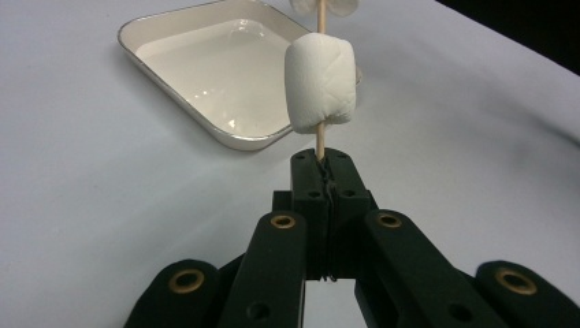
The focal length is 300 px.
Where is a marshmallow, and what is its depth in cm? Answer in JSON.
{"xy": [319, 64], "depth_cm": 9.7}
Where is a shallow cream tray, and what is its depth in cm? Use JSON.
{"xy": [208, 48], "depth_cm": 25.4}
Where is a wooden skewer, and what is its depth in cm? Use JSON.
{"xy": [319, 126], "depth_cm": 10.7}
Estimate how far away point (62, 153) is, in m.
0.166
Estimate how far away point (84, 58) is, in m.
0.216
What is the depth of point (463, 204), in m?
0.211
